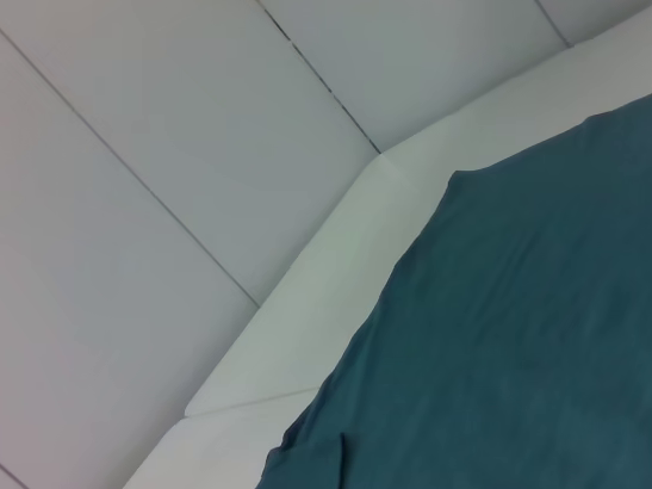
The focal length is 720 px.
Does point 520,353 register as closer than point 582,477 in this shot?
No

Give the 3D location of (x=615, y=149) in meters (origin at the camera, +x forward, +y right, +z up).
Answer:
(0.652, 0.257, 0.084)

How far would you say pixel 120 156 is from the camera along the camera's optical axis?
1.017 m

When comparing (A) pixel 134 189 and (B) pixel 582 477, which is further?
(A) pixel 134 189

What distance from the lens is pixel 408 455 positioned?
509mm

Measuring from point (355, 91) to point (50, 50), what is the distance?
1.627ft

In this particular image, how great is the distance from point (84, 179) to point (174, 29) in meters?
0.287

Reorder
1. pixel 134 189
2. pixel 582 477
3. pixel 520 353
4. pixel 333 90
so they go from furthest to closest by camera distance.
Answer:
1. pixel 333 90
2. pixel 134 189
3. pixel 520 353
4. pixel 582 477

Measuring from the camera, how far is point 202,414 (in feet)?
3.015

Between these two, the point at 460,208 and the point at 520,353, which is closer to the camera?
the point at 520,353

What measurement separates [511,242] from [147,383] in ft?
1.870

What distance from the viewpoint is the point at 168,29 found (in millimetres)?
1100

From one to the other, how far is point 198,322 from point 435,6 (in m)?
0.579

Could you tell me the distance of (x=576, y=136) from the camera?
733mm

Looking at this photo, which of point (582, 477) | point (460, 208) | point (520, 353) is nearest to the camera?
point (582, 477)

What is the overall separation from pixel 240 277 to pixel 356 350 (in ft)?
1.449

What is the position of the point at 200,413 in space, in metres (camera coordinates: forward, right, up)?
(0.928, -0.161, -0.217)

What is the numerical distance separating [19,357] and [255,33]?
634mm

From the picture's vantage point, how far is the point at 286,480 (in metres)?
0.600

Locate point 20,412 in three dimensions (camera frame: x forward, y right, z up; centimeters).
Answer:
(88.5, -37.4, -20.5)

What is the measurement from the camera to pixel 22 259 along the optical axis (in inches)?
35.96

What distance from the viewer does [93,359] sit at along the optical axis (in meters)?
0.952

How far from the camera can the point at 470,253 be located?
2.273ft
